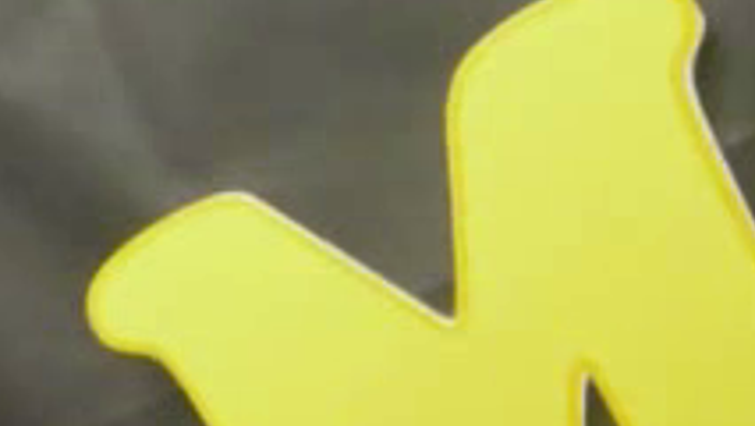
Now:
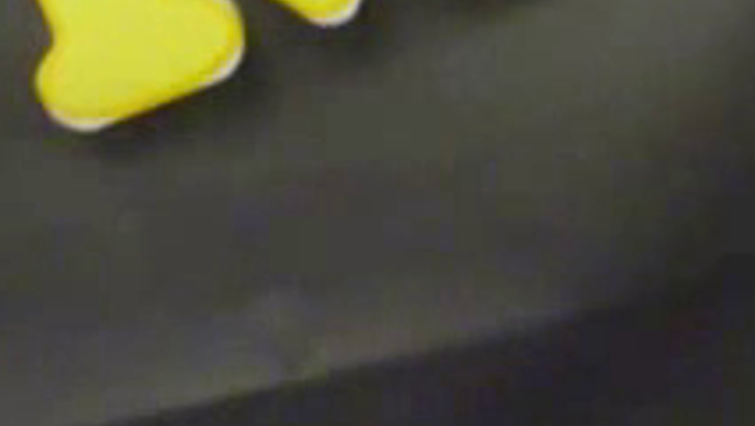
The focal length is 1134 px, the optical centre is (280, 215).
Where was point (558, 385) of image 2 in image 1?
out of view
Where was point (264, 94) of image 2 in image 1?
out of view
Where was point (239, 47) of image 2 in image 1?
out of view
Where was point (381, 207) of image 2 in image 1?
out of view
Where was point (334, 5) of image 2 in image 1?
out of view
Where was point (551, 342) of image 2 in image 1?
out of view
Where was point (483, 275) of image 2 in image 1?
out of view
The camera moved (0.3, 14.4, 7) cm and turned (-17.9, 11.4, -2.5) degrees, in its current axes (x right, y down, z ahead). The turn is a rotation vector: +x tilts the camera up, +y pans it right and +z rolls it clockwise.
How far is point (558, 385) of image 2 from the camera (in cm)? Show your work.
Same point in image 1: out of view, so can't triangulate
Depth by eye ≈ 59.8 cm
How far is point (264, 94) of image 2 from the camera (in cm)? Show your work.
Same point in image 1: out of view, so can't triangulate
Depth by eye ≈ 54.4 cm
